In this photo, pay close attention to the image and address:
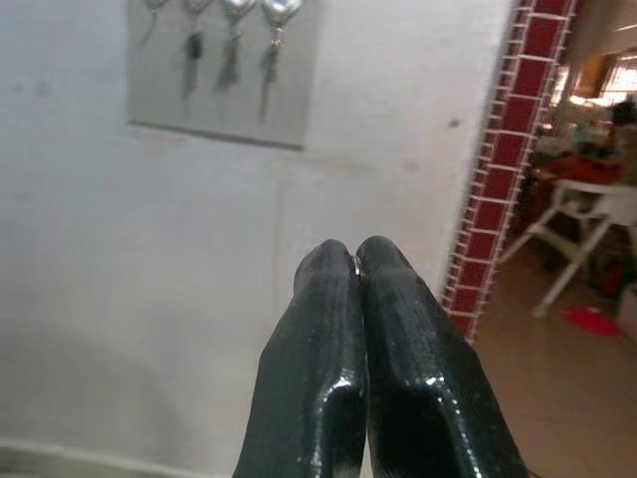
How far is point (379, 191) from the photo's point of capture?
0.681 metres

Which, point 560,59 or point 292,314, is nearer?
point 292,314

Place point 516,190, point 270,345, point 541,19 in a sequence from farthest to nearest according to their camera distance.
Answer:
point 516,190 > point 541,19 > point 270,345

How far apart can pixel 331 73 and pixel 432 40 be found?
0.511 ft

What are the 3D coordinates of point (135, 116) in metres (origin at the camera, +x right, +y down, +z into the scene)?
(-0.305, -0.201, 0.666)

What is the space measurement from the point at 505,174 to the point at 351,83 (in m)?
0.280

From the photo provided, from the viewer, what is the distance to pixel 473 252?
2.234 ft

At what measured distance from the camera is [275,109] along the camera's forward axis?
632 millimetres

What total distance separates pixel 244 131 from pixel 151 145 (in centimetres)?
16.7

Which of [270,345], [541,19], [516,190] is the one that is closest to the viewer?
[270,345]

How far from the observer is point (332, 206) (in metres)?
0.694

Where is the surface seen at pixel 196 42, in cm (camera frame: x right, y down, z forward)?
(-18.5, -29.4, 60.3)

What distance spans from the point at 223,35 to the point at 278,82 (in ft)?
0.340

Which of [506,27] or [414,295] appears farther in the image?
[506,27]

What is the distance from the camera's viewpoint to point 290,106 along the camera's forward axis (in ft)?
2.063

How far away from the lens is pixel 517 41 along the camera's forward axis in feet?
1.866

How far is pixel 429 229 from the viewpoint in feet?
2.298

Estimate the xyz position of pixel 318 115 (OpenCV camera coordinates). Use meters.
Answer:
(-0.001, -0.192, 0.633)

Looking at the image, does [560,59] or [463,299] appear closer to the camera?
[560,59]

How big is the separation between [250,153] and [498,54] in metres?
0.410

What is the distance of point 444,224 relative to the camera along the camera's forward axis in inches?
27.39

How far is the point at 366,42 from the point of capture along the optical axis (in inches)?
23.38

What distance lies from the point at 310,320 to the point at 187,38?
65.3 cm
